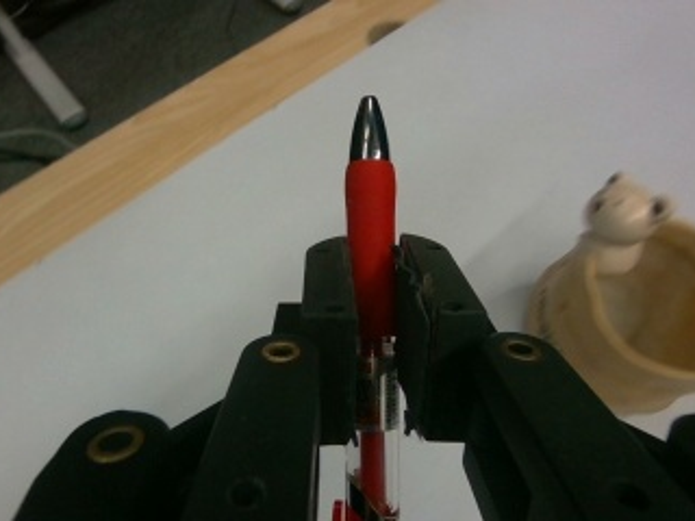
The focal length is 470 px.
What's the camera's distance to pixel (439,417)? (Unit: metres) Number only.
0.079

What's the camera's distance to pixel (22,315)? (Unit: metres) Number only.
0.277

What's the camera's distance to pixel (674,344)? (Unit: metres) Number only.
0.234

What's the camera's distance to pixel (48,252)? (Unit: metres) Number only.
0.325

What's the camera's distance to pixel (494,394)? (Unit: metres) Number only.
0.066

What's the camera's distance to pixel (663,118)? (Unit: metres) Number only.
0.358

